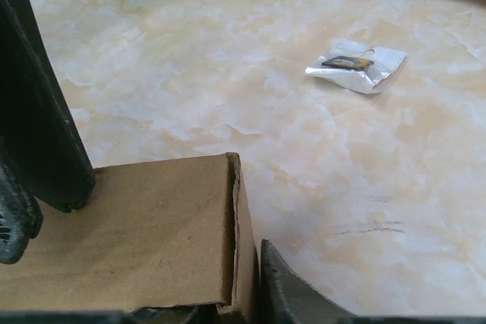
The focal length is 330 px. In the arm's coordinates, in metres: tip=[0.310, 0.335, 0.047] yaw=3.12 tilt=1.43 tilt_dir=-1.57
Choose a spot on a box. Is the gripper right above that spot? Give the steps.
Box: pixel (161, 237)
Where the gripper would land: (246, 250)
Offset right in the image ≈ -0.016 m
Offset up in the image ≈ -0.021 m, after correcting for the viewing angle (in raw pixels, the point is above the landing spot)
Image right, in the arm's axes = (cos(yaw), sin(yaw)) = (cos(3.12), sin(3.12)) = (-1.000, 0.022)
Image up, in the arm's axes = (-sin(yaw), cos(yaw)) = (-0.022, -1.000)
Move = offset right × image right + offset up × image up = -0.016 × (-1.000, 0.022) + (-0.021) × (-0.022, -1.000) = (0.016, 0.021) m
New position = tip + move = (0.310, 0.335) + (0.016, 0.021) = (0.326, 0.356) m
Length of the move = √(0.016² + 0.021²) = 0.026 m
Lined up (within 0.02 m)? 0.026 ≥ 0.02, so no
